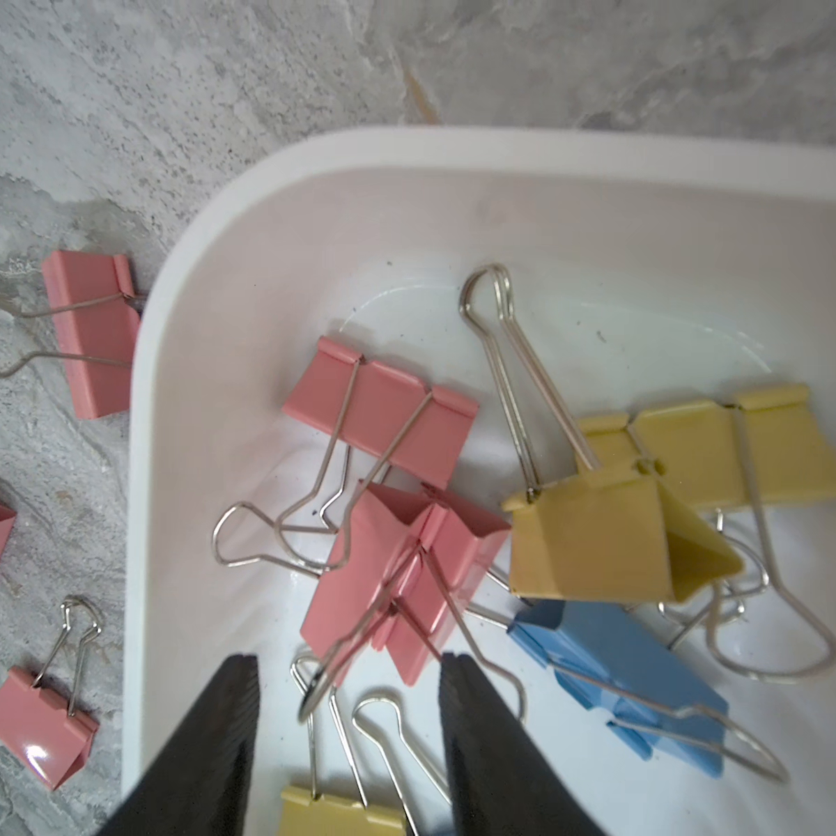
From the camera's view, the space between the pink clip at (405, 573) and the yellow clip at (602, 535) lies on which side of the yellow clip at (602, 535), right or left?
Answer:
left
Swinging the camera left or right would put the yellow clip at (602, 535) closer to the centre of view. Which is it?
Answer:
right
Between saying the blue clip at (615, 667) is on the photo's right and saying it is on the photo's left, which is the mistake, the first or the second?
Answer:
the second
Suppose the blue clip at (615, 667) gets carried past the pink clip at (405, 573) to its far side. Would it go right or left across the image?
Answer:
left
